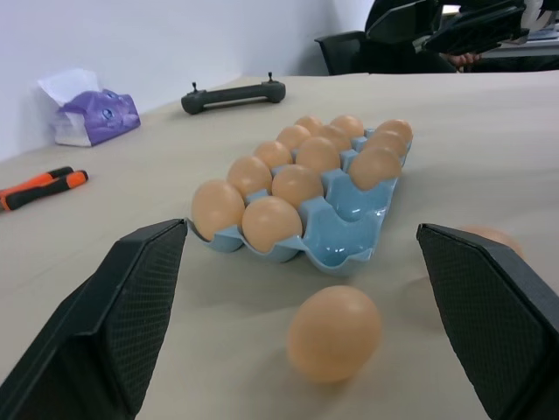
measured depth of the spot at <547, 376> = 2.2 in.
measured depth of the spot at <428, 45> = 10.8 in.
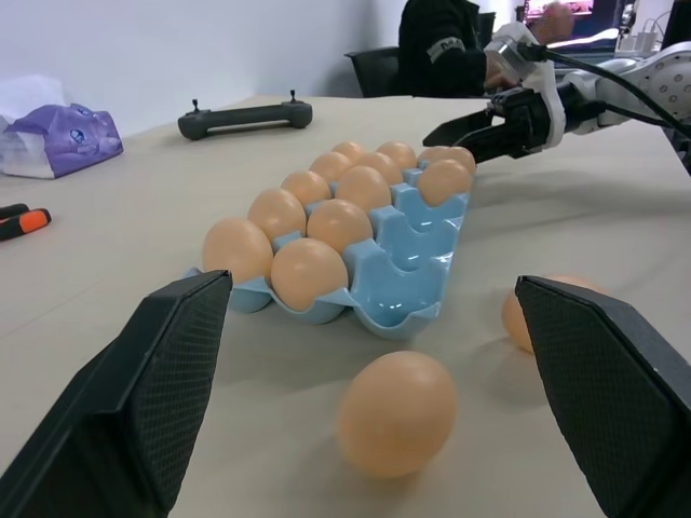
measured depth of the spot at <52, 91> = 23.1 in.
measured depth of the spot at <40, 314> = 10.3 in.
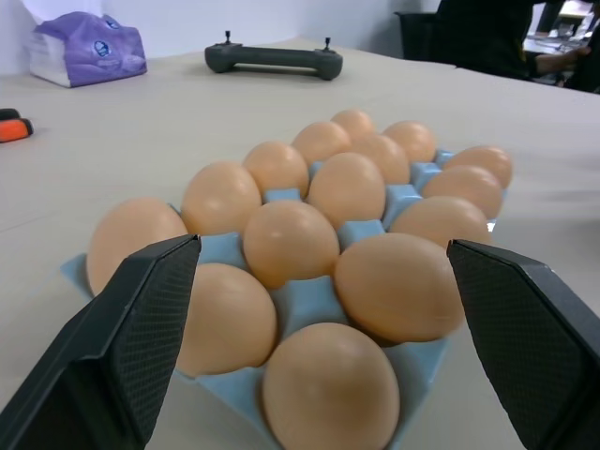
measured depth of the spot at <471, 177> = 8.0 in.
measured depth of the spot at <125, 75> = 19.9 in.
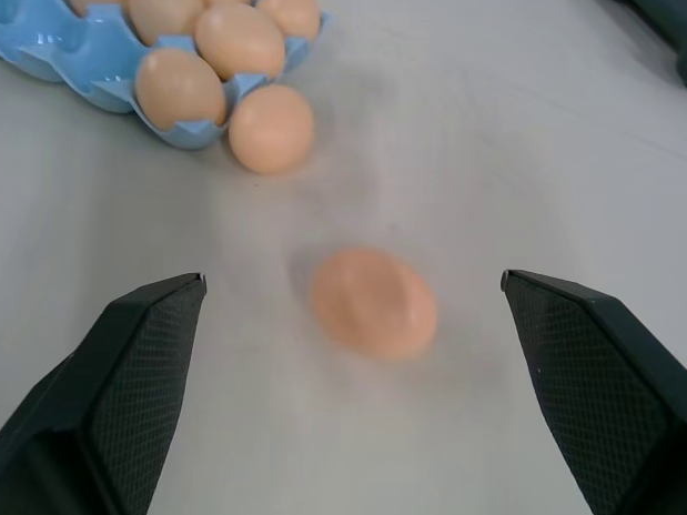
measured depth of the spot at <164, 335> = 3.0 in.
measured depth of the spot at <301, 38> = 10.1 in.
